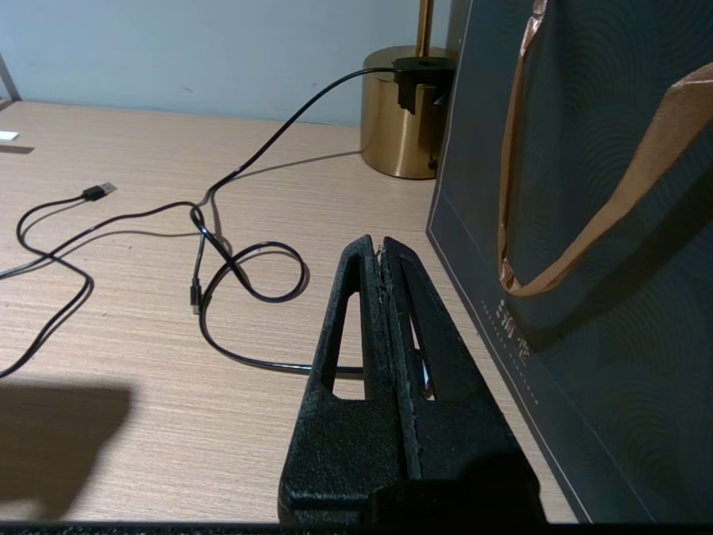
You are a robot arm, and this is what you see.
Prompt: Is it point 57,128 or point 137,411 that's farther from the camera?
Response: point 57,128

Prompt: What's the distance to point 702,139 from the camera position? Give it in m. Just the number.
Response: 0.174

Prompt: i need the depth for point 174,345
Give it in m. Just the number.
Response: 0.357

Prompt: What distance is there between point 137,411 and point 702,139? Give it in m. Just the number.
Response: 0.336

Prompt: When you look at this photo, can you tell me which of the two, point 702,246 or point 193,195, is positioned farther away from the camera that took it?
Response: point 193,195

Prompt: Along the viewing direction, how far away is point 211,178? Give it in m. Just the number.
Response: 0.525

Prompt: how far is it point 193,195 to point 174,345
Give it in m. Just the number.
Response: 0.200

